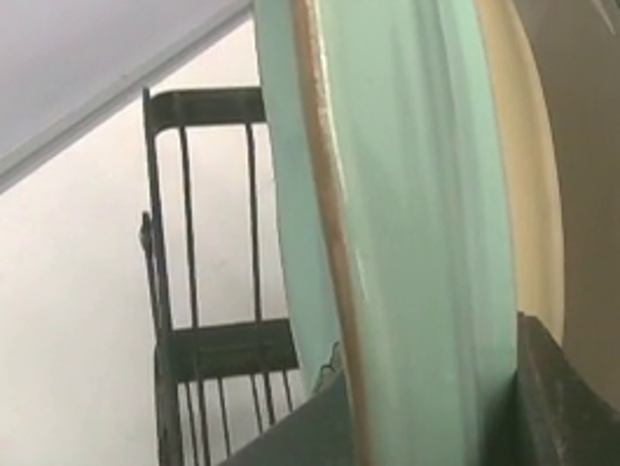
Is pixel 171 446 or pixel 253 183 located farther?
pixel 253 183

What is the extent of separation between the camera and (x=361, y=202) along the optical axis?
0.095 metres

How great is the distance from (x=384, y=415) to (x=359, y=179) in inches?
0.98

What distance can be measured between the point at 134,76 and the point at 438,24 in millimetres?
650

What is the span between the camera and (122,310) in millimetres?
566

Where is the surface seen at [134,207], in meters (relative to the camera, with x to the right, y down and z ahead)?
(-0.110, -0.017, 0.614)

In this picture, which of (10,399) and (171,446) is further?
(10,399)

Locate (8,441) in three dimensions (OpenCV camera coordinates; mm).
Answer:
(-157, 110, 513)

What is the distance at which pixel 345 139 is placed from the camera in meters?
0.094

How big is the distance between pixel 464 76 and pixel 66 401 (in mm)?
454

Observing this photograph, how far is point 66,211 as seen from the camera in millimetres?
609

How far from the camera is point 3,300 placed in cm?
56.7

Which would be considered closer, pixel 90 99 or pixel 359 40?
pixel 359 40

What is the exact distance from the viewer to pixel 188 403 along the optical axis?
0.506m

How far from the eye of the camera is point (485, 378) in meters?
0.111

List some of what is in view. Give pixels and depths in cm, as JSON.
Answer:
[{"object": "dish rack", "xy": [211, 343], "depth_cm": 48.3}, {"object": "mint green plate", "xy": [375, 83], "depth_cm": 9.8}]

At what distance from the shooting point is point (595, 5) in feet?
0.623

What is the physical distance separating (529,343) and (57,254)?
0.500 metres
